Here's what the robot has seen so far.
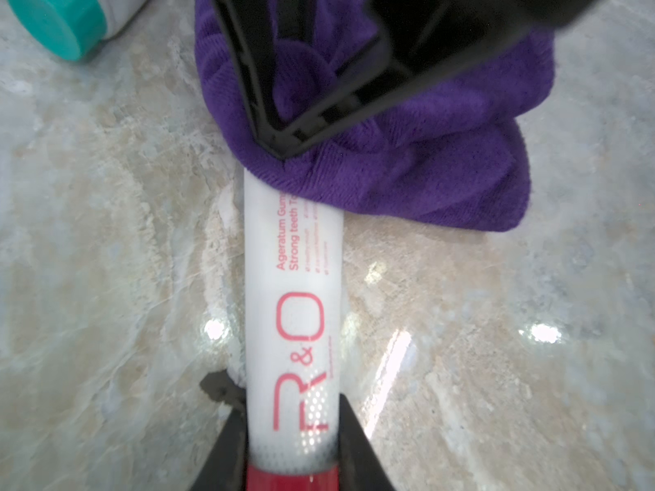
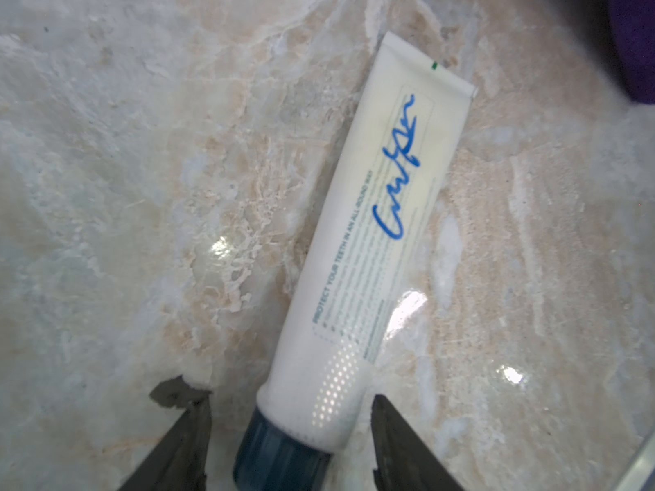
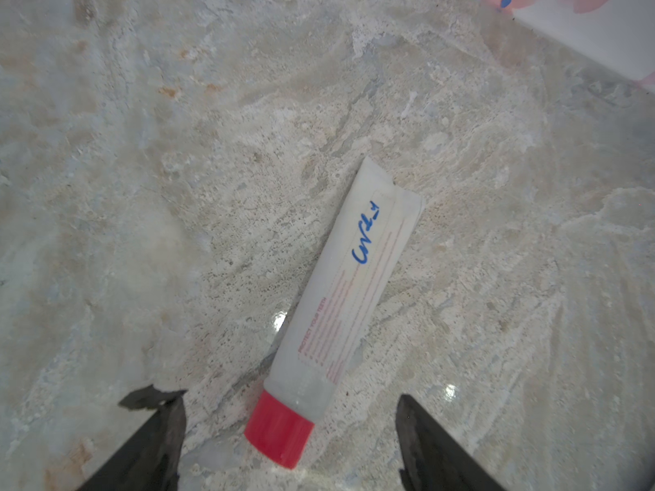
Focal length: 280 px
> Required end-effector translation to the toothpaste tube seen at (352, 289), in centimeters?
right by 2.9 / up by 0.8 / forward by 5.2
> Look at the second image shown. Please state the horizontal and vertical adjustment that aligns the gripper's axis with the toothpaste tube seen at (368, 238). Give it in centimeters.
right by 2.6 / up by 4.6
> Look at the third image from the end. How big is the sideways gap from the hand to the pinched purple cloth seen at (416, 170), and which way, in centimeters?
right by 4.8
